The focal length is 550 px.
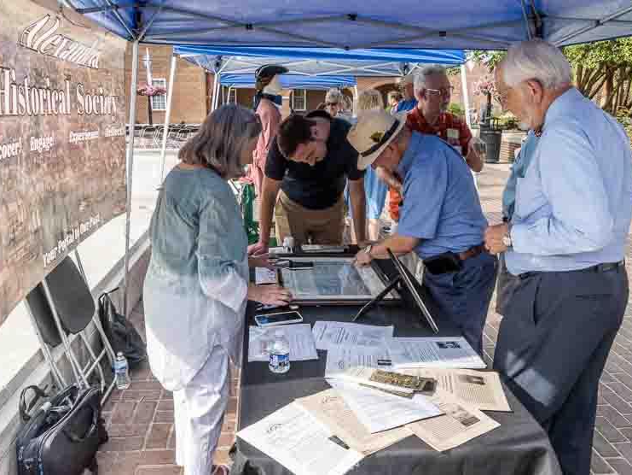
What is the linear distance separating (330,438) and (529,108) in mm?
1204

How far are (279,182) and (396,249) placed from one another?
1.35 metres

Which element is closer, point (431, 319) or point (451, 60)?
point (431, 319)

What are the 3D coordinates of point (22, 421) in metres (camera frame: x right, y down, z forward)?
(-1.25, 0.79, 2.33)

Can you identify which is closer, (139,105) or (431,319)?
(431,319)

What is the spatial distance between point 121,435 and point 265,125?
9.06ft

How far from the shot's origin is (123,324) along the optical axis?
367 cm

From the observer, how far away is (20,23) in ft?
6.07

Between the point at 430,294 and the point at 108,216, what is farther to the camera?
the point at 108,216

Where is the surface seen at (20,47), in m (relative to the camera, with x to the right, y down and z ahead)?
(-1.00, -0.64, 1.85)

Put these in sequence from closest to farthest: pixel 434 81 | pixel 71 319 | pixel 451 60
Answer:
pixel 71 319
pixel 434 81
pixel 451 60

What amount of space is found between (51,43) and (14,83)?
45 centimetres

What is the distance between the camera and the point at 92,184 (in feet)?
9.31

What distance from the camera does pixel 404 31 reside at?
3.60m

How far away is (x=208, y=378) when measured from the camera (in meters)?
2.05

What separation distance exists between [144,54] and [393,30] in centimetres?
2731

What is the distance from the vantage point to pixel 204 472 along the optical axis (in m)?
2.14

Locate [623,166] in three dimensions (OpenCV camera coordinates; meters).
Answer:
(0.93, -0.21, 1.64)

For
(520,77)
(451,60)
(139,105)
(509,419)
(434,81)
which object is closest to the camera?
(509,419)

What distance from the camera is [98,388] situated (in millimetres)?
2714

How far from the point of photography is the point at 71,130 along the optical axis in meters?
2.44

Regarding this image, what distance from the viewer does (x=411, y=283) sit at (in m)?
2.05

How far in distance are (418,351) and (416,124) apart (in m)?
2.46
